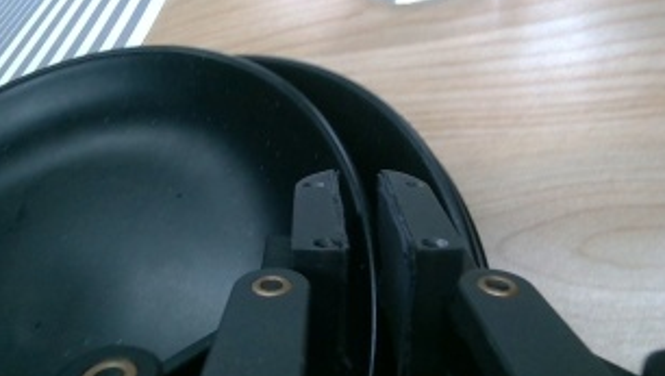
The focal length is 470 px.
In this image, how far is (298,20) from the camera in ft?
0.797

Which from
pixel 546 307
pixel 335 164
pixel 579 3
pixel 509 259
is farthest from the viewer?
pixel 579 3

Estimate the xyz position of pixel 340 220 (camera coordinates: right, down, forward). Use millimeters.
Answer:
(1, 6, 83)

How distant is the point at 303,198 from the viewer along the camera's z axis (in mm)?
90

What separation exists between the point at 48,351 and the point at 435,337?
0.141 m

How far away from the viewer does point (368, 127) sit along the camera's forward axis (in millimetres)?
131

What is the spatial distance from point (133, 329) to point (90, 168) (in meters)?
0.071

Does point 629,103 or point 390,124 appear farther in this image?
point 629,103

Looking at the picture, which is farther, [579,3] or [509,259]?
[579,3]

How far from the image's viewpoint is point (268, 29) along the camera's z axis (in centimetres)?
24.8

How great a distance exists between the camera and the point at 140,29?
297mm

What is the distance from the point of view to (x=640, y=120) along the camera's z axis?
5.86 inches

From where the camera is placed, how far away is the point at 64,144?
190mm

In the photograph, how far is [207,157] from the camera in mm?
171

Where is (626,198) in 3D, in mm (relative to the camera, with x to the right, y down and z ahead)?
(84, 3, 137)

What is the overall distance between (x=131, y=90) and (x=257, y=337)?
0.155 metres

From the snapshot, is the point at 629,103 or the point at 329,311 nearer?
the point at 329,311

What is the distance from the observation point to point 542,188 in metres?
0.147

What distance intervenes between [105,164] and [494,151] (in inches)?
5.77

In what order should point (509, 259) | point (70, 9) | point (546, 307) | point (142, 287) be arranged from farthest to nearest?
1. point (70, 9)
2. point (142, 287)
3. point (509, 259)
4. point (546, 307)

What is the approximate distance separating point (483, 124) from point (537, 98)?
0.021 meters

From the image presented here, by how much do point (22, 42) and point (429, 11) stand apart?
0.317 metres

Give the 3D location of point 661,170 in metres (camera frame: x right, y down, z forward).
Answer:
(0.095, -0.005, 0.138)
